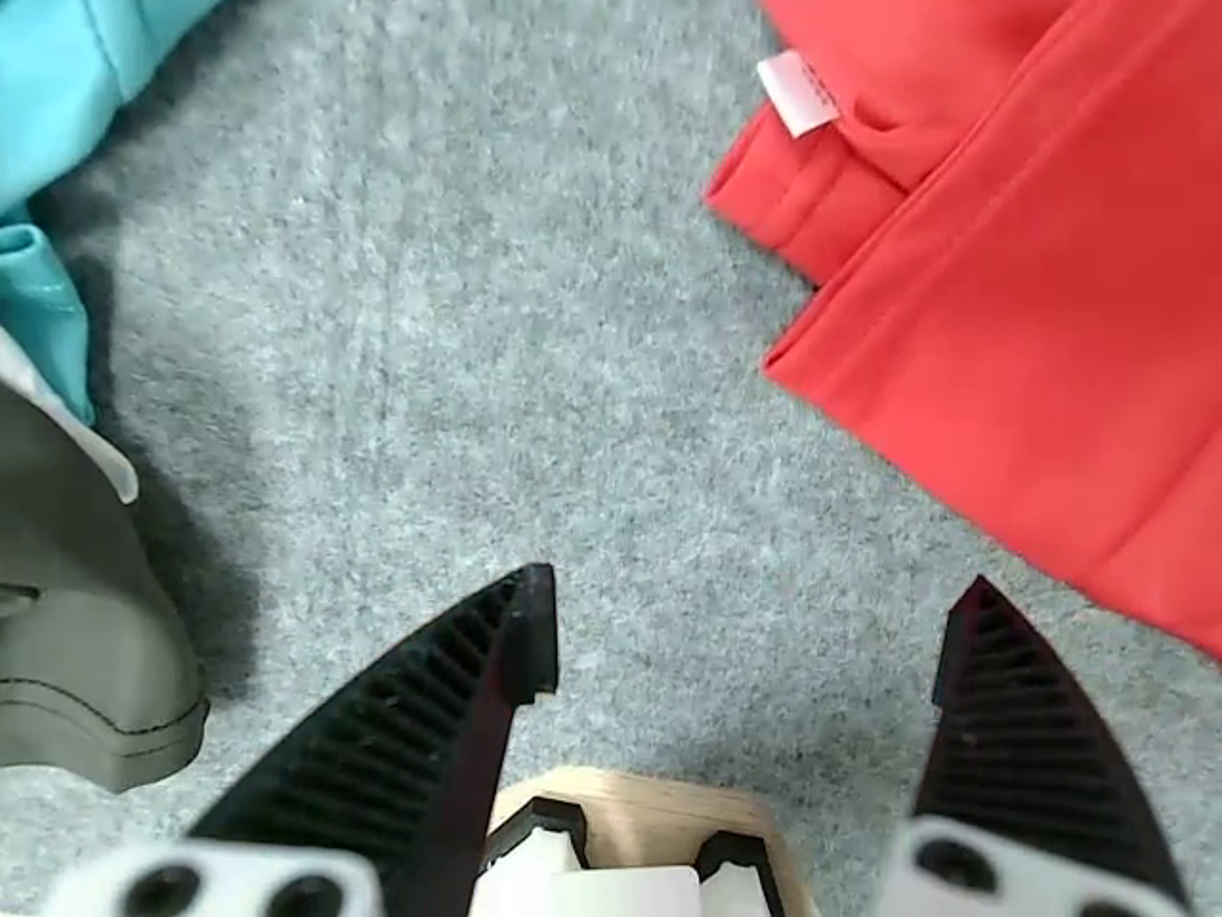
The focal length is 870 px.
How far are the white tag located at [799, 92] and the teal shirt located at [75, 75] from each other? Around 13.0 cm.
